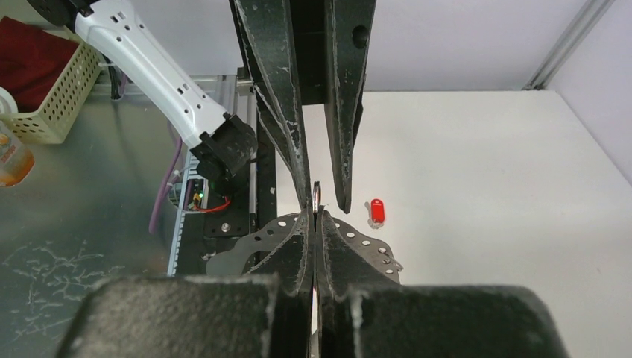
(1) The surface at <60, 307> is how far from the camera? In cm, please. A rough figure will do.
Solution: The estimated depth of the surface at <60, 307> from the camera is 44 cm.
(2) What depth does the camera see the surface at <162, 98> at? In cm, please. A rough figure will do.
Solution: The z-distance from the camera to the surface at <162, 98> is 41 cm.
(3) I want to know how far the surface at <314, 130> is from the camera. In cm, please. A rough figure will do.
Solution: The distance between the lens and the surface at <314, 130> is 67 cm.
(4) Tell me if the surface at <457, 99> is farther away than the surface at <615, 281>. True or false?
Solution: true
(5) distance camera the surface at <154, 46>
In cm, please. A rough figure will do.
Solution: The camera sees the surface at <154, 46> at a depth of 40 cm.
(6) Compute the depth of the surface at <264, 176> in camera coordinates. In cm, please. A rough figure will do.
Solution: From the lens, the surface at <264, 176> is about 60 cm away.
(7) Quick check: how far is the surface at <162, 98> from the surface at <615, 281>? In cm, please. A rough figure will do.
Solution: From the surface at <162, 98> to the surface at <615, 281> it is 74 cm.
